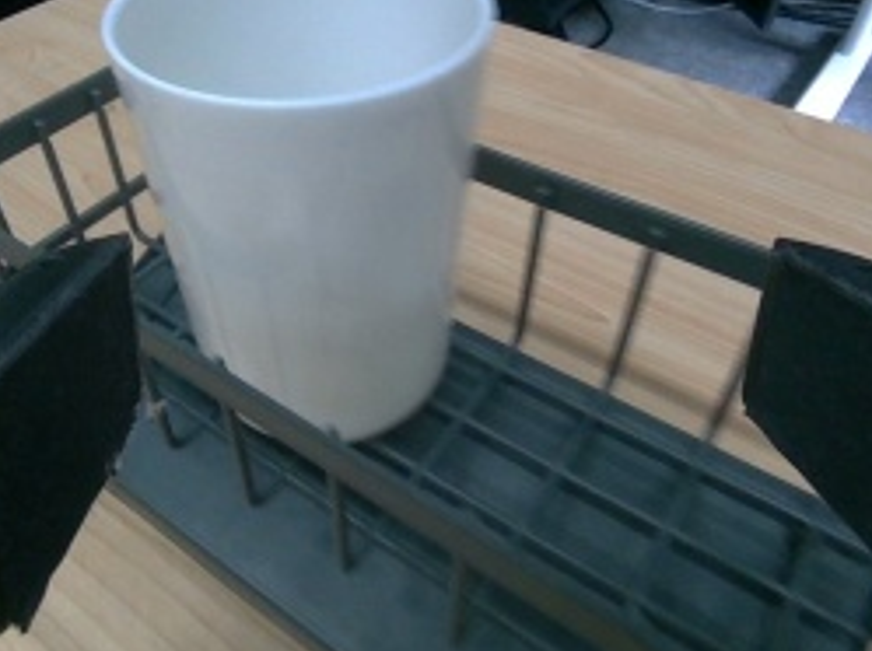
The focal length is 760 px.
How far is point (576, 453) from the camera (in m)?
0.195
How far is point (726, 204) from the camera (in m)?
0.330
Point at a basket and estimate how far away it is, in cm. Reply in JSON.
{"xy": [604, 418], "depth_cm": 19.9}
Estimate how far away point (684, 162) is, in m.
0.354
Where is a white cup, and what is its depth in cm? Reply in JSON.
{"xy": [302, 155], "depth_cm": 12.6}
